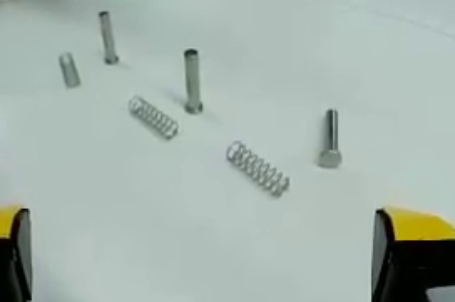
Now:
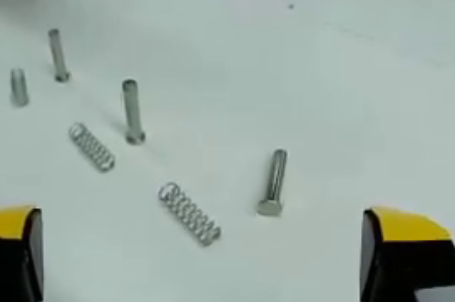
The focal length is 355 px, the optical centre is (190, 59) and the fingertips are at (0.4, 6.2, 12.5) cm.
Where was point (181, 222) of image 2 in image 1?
[250, 177]
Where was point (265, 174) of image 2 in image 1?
[322, 130]
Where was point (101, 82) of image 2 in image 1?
[152, 61]
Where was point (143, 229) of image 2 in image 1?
[209, 188]
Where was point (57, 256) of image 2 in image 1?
[117, 223]
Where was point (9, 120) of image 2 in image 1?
[61, 102]
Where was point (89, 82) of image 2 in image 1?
[139, 62]
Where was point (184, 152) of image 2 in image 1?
[243, 117]
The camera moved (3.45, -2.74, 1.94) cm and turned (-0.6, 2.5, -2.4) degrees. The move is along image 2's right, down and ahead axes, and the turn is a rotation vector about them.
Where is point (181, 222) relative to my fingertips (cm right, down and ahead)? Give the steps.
Same point in image 1: (250, 177)
Lens distortion: too large to triangulate
Depth ~ 22.4 cm
Right of the camera ~ -0.6 cm
Down from the camera ~ 11.2 cm
Offset = (right, down, depth) - fingertips = (-0.6, 11.2, 22.4) - (0.4, 6.2, 12.5) = (-1.0, 5.0, 9.9) cm
Between the fingers? no
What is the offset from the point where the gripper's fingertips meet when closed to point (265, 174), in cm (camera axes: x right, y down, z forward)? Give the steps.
Same point in image 1: (322, 130)
Lens distortion: significant, but it mostly cancels in the depth
Without the rotation = (322, 130) rotated by (0.6, -2.5, 2.4) degrees = (301, 130)
Disparity in y = 130 - 174 = -44 px
Pixels from centre = 130 - 59 = 71 px
Depth = (focal length * move down - pixels from centre * move ahead) / disparity = (355 * (-2.74) - 71 * 1.94) / (-44) = (-972.7 - 137.74) / (-44) = -1110.44 / (-44) = 25.2 cm
Right of the camera ~ 5.7 cm
Down from the camera ~ 8.7 cm
Offset = (right, down, depth) - fingertips = (5.7, 8.7, 25.2) - (0.4, 6.2, 12.5) = (5.3, 2.5, 12.7) cm
Between the fingers? no
